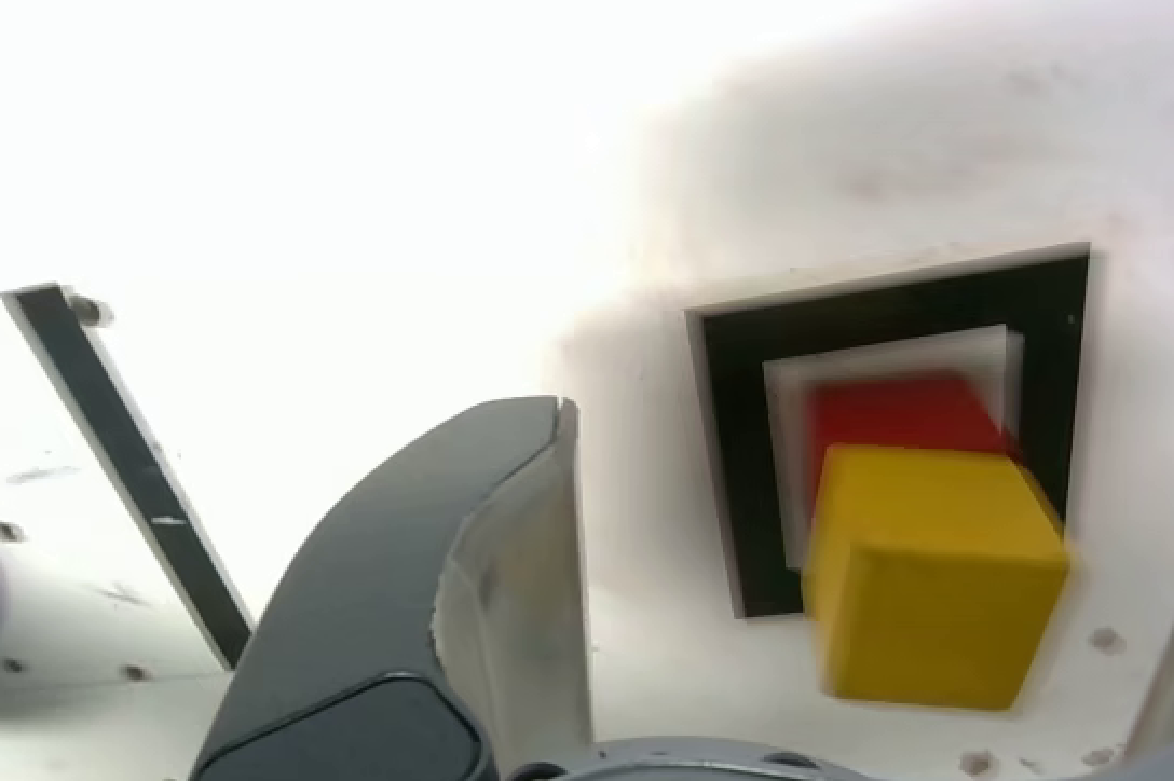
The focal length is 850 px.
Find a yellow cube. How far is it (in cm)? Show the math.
Location: (933, 574)
Edge pixels: (807, 567), (1063, 589)
Apparent span = sqrt((1063 - 807)**2 + (589 - 567)**2) = 257 px
Real span ~ 5.3 cm
Depth = focal length * real span / apparent span = 850 * 5.3 / 257 = 17.5 cm
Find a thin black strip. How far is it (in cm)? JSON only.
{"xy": [128, 464], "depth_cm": 26.7}
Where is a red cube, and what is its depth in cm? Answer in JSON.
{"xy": [903, 415], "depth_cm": 20.5}
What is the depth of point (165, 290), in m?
0.23
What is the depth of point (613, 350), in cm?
22.8
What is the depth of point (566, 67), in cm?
19.3
